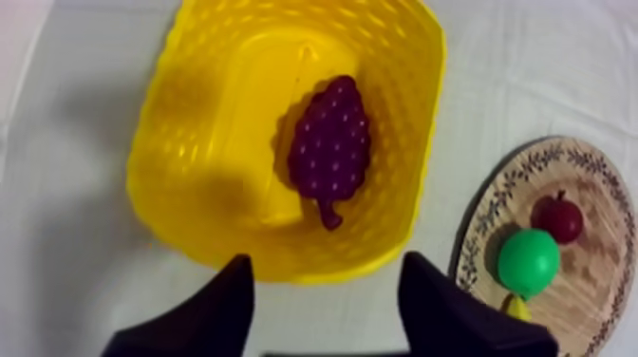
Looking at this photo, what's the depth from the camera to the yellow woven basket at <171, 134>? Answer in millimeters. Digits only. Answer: 266
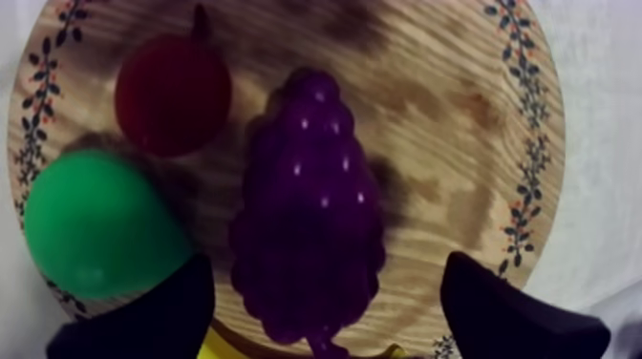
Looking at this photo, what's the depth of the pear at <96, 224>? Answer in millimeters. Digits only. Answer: 122
